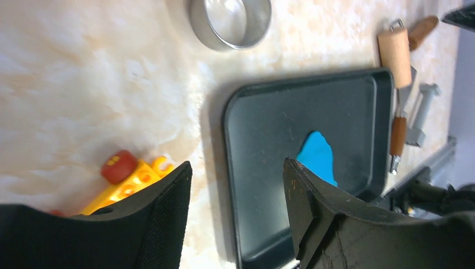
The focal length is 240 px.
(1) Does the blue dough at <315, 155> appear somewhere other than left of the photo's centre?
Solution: yes
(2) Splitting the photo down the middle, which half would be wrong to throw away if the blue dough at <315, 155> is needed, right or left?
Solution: right
